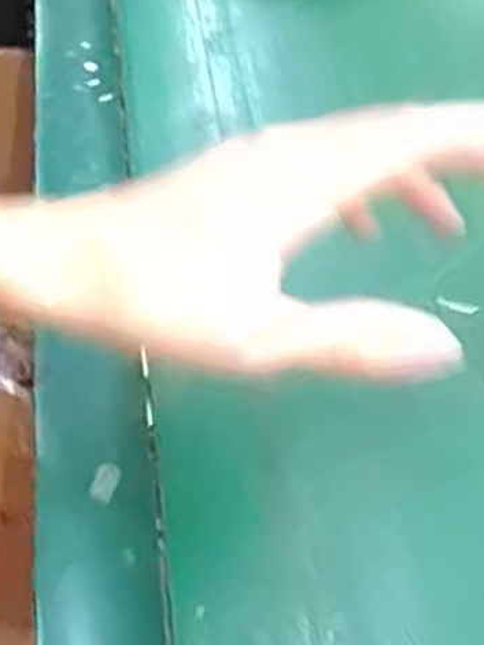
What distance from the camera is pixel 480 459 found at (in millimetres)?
393

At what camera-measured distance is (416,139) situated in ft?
0.916

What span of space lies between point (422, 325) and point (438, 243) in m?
0.173

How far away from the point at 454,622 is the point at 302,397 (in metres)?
0.107

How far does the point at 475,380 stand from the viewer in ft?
1.342

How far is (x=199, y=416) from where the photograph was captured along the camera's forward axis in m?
0.400

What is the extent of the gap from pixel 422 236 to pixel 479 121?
166 mm

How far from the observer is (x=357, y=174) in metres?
0.284

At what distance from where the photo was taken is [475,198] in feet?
1.500

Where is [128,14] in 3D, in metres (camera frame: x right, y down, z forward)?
(-0.073, -0.199, 0.549)

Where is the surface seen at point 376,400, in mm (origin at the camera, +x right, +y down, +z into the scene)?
(59, 33, 406)

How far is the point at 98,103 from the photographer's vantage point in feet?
1.636

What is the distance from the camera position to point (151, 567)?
359 mm

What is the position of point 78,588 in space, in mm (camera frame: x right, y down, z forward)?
(-64, 102, 347)

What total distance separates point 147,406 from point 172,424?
0.53 inches

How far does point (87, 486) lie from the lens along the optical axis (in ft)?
1.209
